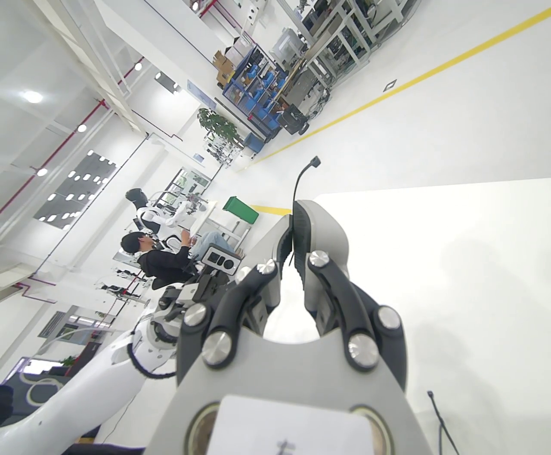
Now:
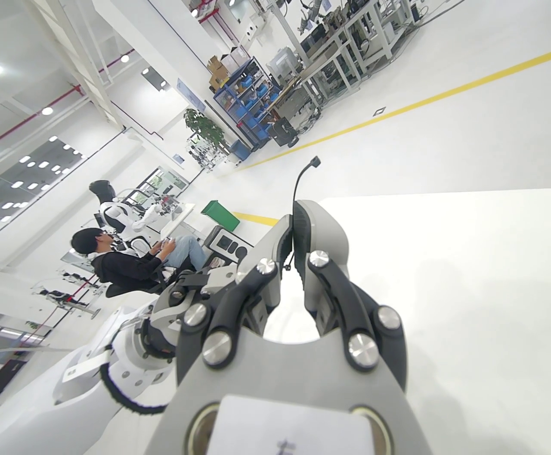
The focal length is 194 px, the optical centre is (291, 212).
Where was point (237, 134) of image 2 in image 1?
[249, 127]
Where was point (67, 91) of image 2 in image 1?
[95, 107]
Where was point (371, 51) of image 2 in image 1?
[379, 17]
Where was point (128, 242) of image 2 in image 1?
[164, 241]
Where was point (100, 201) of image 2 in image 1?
[136, 207]
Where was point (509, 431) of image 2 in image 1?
[426, 381]
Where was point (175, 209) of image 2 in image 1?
[200, 207]
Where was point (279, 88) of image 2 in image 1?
[285, 74]
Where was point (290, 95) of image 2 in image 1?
[297, 79]
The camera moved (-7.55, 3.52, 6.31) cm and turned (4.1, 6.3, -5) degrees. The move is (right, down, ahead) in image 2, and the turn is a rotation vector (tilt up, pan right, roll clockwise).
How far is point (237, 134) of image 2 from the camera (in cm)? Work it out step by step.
Match in image 1: (249, 127)
Lens distortion: small
Without the rotation = (249, 127) rotated by (-4.1, -6.3, 5) degrees = (235, 137)
Shift in y = 137 - 134 = 3 px, too small to triangulate
Estimated depth ≈ 522.2 cm
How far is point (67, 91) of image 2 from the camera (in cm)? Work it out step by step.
Match in image 1: (95, 107)
Lens distortion: small
Without the rotation = (95, 107) rotated by (-4.1, -6.3, 5) degrees = (67, 94)
Shift in y = 94 - 91 = 3 px, too small to triangulate
Estimated depth ≈ 517.5 cm
